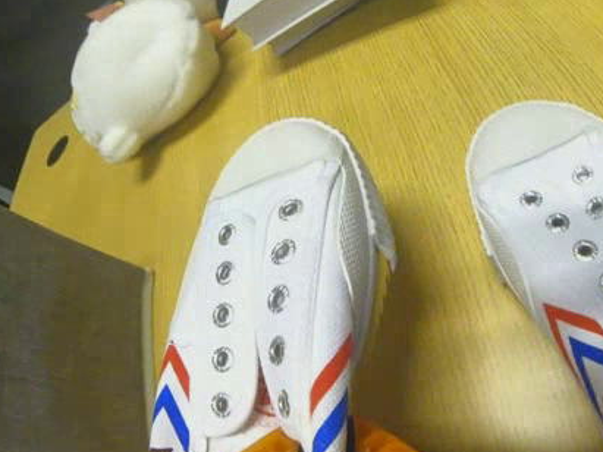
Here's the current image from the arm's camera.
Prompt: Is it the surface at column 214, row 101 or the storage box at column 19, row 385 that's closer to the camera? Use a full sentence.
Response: In the depth comparison of the surface at column 214, row 101 and the storage box at column 19, row 385, the closer one is the storage box at column 19, row 385.

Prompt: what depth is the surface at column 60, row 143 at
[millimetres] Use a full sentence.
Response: The camera sees the surface at column 60, row 143 at a depth of 692 millimetres.

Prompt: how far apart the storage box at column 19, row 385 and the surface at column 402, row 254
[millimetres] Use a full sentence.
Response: Between the storage box at column 19, row 385 and the surface at column 402, row 254, the distance is 238 millimetres.

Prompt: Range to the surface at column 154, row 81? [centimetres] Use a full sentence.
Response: Seen from the camera, the surface at column 154, row 81 lies at a depth of 40.1 centimetres.

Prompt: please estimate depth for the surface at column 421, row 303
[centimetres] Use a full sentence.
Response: The surface at column 421, row 303 has a depth from the camera of 24.6 centimetres.

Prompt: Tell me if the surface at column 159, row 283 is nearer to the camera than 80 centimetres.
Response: Yes.

